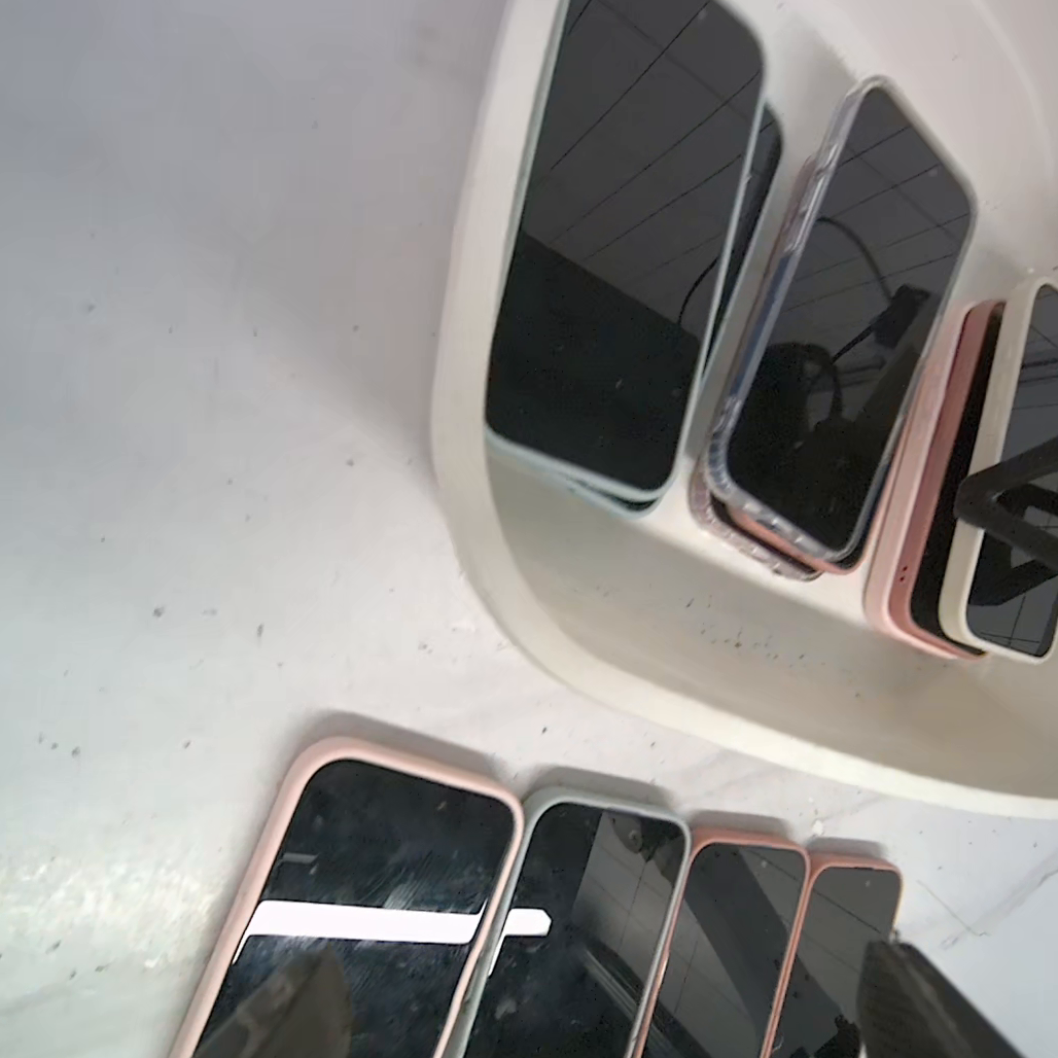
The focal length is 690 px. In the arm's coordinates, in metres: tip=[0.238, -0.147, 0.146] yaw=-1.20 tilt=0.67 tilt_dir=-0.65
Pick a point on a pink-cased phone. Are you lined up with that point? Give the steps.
Pink-cased phone: pixel (340, 748)
Spot straight below the gripper: (325, 711)
Offset right in the image ≈ 0.002 m
Offset up in the image ≈ -0.009 m
Image right, in the arm's axes = (cos(yaw), sin(yaw)) = (cos(-1.20), sin(-1.20)) = (0.362, -0.932)
Image up, in the arm's axes = (-sin(yaw), cos(yaw)) = (0.932, 0.362)
Move = offset right × image right + offset up × image up = 0.002 × (0.362, -0.932) + (-0.009) × (0.932, 0.362) = (-0.008, -0.005) m
Target = tip + move = (0.238, -0.147) + (-0.008, -0.005) = (0.230, -0.152) m
Distance to move = √((-0.008)² + (-0.005)²) = 0.009 m
Lined up (within 0.02 m)? 0.009 < 0.02, so yes
